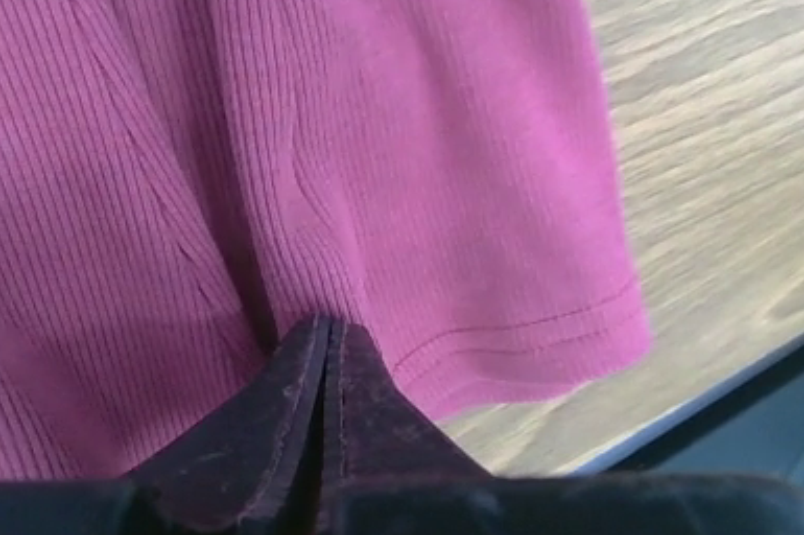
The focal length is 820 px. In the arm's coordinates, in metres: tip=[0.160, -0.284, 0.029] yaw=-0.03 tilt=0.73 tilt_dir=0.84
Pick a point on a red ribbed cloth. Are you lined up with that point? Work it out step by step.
Red ribbed cloth: at (211, 49)
Where the gripper would land if lowered vertically: (296, 308)
Error right in the image ≈ -0.015 m
Error up in the image ≈ 0.052 m
Image right, in the arm's axes = (cos(yaw), sin(yaw)) = (cos(-0.03), sin(-0.03)) = (1.000, -0.030)
Image up, in the arm's axes = (-sin(yaw), cos(yaw)) = (0.030, 1.000)
Move = error right × image right + error up × image up = -0.015 × (1.000, -0.030) + 0.052 × (0.030, 1.000) = (-0.013, 0.052) m
Goal = tip + move = (0.160, -0.284) + (-0.013, 0.052) = (0.147, -0.232) m
Length of the move = √((-0.013)² + 0.052²) = 0.054 m
Lined up (within 0.02 m)? 0.054 ≥ 0.02, so no
